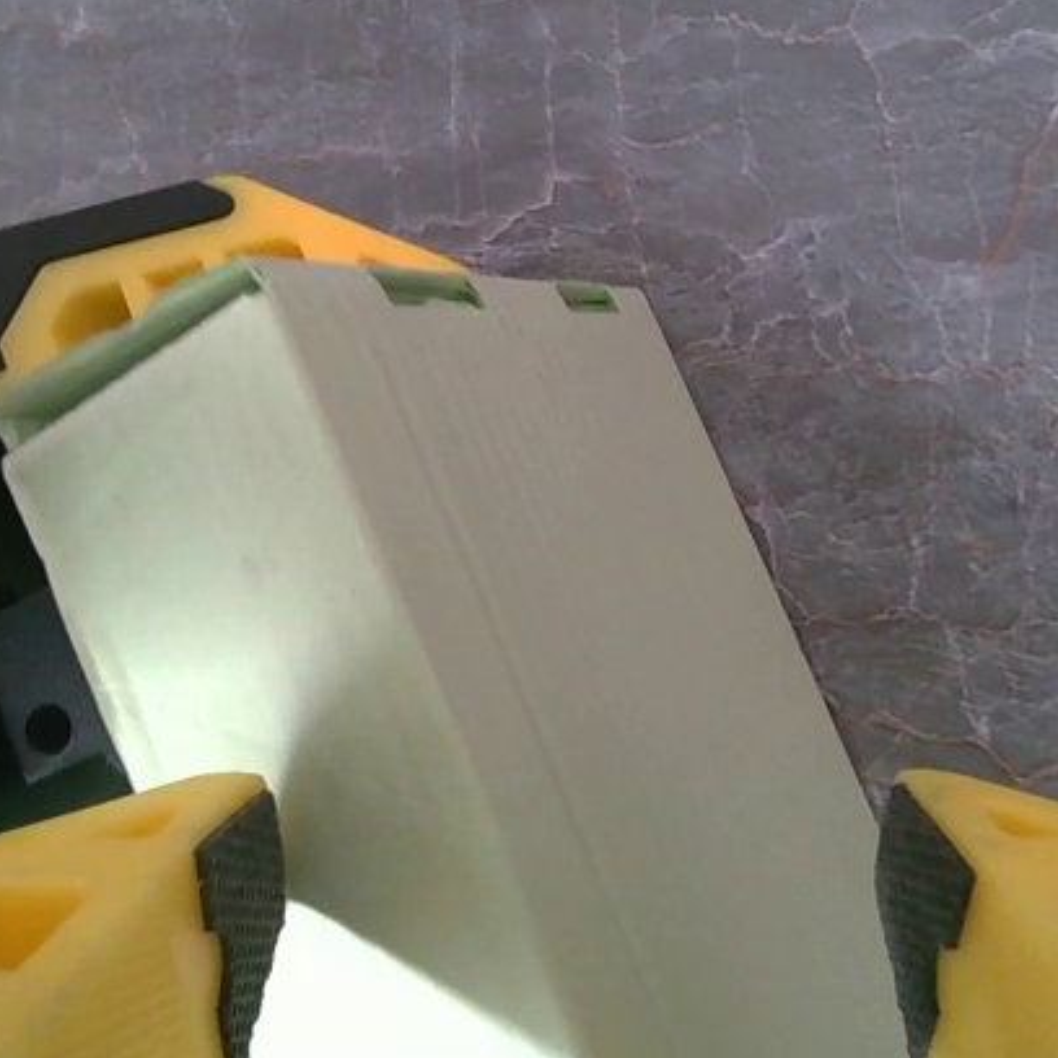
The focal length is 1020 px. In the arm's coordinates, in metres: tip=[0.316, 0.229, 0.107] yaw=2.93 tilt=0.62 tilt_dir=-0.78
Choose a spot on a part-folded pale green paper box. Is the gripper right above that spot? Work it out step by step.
Part-folded pale green paper box: at (392, 540)
Where the gripper would land: (577, 816)
Offset right in the picture ~ -0.016 m
Offset up in the picture ~ 0.026 m
Picture right, in the arm's axes = (cos(yaw), sin(yaw)) = (cos(2.93), sin(2.93)) = (-0.978, 0.210)
Picture up, in the arm's axes = (-sin(yaw), cos(yaw)) = (-0.210, -0.978)
Move = offset right * picture right + offset up * picture up = -0.016 * (-0.978, 0.210) + 0.026 * (-0.210, -0.978) = (0.010, -0.029) m
Target = tip + move = (0.316, 0.229) + (0.010, -0.029) = (0.326, 0.200) m
Distance to move = sqrt(0.010**2 + (-0.029)**2) = 0.031 m
Lined up (within 0.02 m)? 0.031 >= 0.02, so no
